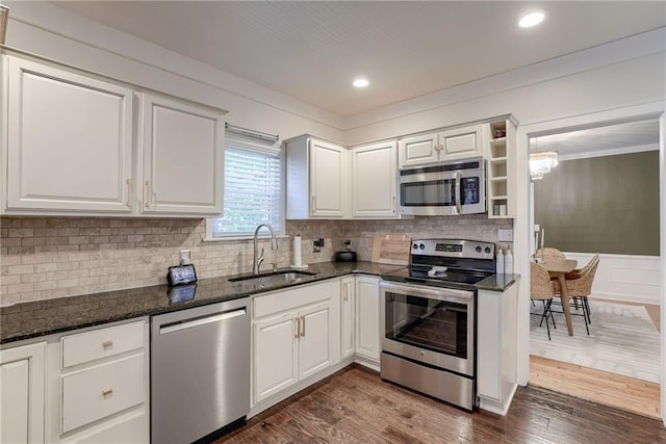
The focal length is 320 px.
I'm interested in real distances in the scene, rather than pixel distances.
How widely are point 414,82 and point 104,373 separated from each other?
10.2 feet

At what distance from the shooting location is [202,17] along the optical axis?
6.75ft

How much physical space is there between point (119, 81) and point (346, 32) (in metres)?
1.47

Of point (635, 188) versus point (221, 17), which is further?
point (635, 188)

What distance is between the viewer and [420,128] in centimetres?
337

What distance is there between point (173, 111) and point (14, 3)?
96cm

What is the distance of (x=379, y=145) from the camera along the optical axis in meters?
3.37

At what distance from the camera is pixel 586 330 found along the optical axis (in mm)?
4098

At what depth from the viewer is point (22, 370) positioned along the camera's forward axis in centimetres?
137

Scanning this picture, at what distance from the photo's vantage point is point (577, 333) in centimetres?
400

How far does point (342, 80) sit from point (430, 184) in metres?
1.24

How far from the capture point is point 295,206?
3.26 m

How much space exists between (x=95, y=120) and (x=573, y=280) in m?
5.24

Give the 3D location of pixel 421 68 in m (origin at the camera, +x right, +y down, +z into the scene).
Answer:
(0.75, -1.29, 2.72)

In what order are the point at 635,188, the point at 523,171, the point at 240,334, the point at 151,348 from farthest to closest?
the point at 635,188, the point at 523,171, the point at 240,334, the point at 151,348

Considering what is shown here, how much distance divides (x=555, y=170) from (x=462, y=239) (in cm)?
439

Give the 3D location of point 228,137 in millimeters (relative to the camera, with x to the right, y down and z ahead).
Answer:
(-924, -745, 2865)

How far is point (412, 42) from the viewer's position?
7.66 feet

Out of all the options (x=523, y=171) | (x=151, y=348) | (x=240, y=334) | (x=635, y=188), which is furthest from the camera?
(x=635, y=188)

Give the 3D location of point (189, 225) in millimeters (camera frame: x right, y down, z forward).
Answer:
(-1135, 25, 2572)

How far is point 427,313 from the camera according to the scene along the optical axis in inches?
103

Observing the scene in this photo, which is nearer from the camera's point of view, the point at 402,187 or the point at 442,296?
the point at 442,296
